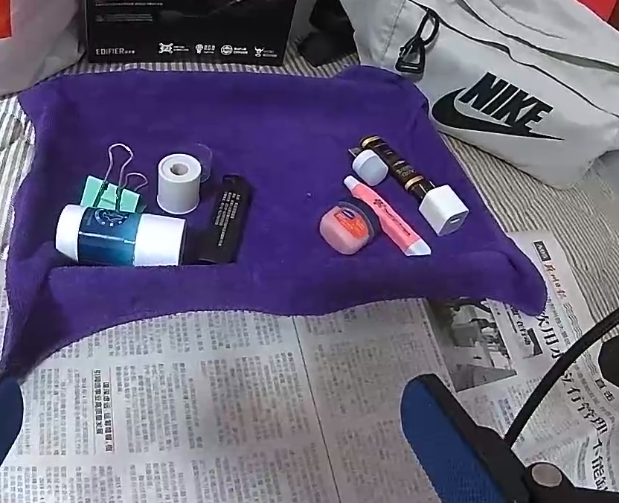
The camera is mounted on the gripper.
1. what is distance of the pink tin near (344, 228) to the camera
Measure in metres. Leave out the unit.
0.310
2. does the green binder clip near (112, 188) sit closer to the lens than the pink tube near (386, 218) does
yes
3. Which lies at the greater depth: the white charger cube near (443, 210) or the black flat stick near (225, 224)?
white charger cube
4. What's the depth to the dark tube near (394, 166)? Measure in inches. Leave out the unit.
15.2
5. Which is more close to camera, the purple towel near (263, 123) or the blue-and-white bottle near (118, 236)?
blue-and-white bottle
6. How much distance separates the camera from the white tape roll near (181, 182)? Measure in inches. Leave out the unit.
11.2
